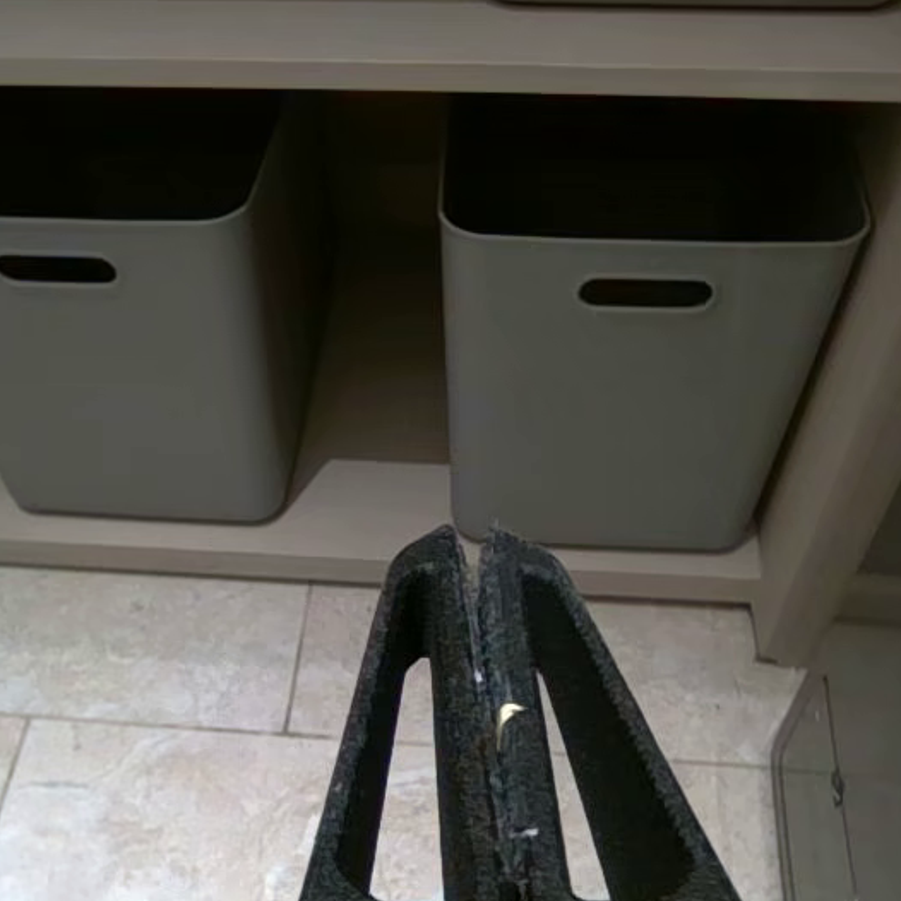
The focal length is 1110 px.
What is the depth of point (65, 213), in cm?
94.3
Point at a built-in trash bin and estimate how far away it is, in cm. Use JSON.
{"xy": [608, 192], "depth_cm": 89.0}
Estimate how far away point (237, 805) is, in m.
0.800
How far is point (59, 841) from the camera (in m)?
0.786
